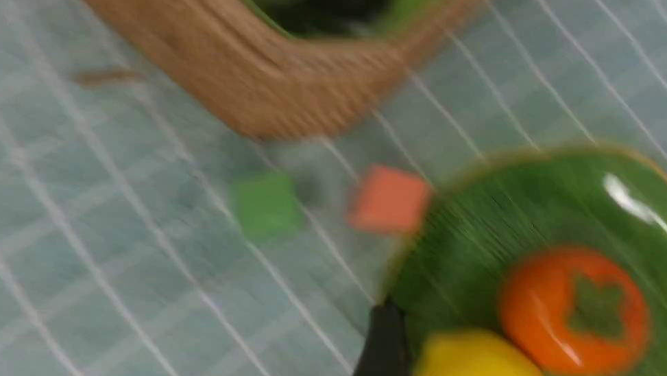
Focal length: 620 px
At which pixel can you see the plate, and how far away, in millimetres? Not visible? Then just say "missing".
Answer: [659, 218], 417 mm
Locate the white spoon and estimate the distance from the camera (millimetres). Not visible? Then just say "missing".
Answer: missing
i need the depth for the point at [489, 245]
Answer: 417 mm
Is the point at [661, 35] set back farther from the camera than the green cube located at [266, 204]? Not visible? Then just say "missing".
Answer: yep
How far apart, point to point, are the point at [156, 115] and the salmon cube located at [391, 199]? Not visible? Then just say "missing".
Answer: 164 mm
